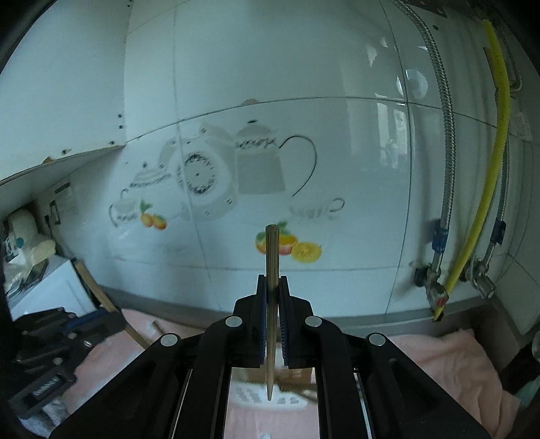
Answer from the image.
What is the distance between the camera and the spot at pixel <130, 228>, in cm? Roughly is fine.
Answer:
36 centimeters
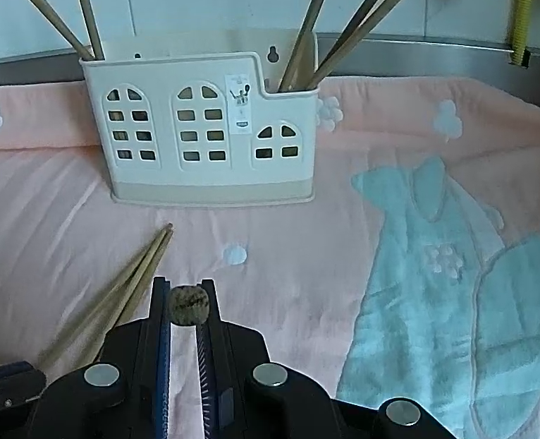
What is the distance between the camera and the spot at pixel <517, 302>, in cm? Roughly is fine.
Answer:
29 centimeters
